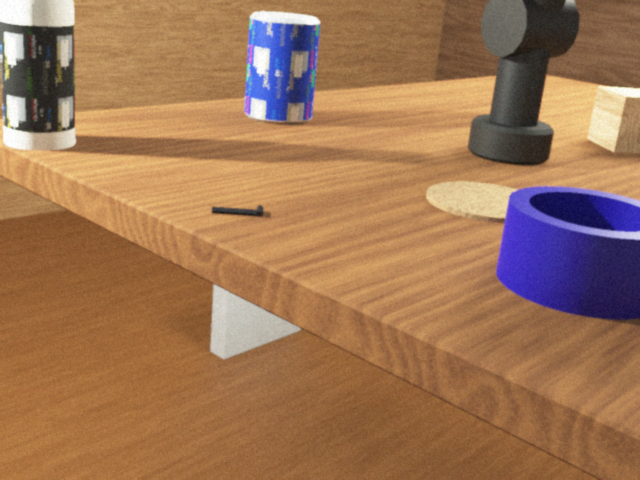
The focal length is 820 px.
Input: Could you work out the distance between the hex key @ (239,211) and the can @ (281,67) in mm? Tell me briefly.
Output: Straight line: 317 mm.
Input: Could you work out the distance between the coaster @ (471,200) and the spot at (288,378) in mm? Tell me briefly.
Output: Straight line: 1483 mm.
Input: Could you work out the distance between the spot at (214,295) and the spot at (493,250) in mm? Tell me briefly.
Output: Straight line: 1601 mm.
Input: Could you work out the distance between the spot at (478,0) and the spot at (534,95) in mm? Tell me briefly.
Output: Straight line: 3485 mm.
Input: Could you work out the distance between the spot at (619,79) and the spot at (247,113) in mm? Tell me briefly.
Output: Straight line: 3092 mm.
